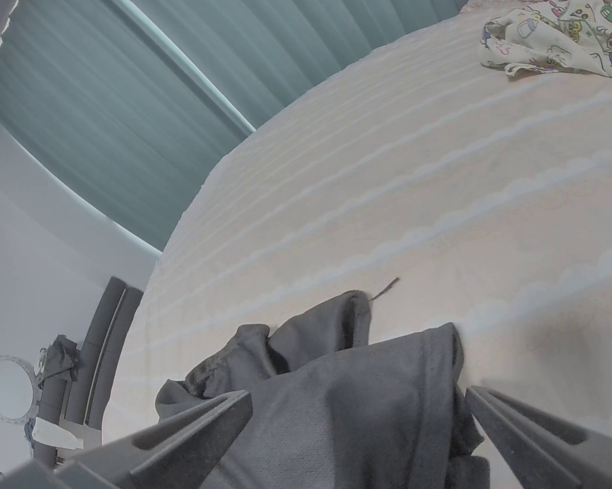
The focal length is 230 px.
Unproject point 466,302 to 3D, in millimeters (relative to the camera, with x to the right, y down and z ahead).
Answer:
(92, 32, 112)

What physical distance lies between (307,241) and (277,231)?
7.0 centimetres

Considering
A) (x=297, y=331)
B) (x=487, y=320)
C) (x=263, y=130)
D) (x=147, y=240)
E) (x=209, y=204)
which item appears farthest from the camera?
(x=147, y=240)

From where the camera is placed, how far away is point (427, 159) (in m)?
0.208

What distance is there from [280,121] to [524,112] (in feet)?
2.733

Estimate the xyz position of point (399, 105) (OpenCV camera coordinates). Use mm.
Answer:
(136, -225, 327)

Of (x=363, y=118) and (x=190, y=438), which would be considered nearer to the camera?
(x=190, y=438)

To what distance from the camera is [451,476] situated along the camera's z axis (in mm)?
58

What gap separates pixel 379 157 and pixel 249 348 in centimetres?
24.7

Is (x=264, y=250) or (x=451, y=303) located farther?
(x=264, y=250)

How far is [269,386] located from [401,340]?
90 mm

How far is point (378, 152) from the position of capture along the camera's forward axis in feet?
0.894

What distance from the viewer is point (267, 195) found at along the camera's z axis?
421 millimetres

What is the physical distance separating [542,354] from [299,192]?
325mm

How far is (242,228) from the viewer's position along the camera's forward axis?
40.9 cm

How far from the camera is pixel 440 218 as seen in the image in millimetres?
159

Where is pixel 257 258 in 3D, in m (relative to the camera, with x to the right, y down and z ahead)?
(-0.063, 0.017, 0.308)

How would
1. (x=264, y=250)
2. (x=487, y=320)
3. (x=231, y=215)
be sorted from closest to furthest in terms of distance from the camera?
(x=487, y=320) < (x=264, y=250) < (x=231, y=215)

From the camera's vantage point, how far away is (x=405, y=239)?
0.556ft

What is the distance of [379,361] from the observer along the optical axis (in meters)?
0.106

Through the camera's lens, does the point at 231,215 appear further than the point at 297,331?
Yes

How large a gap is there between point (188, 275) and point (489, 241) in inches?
20.13

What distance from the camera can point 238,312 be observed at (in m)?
0.266
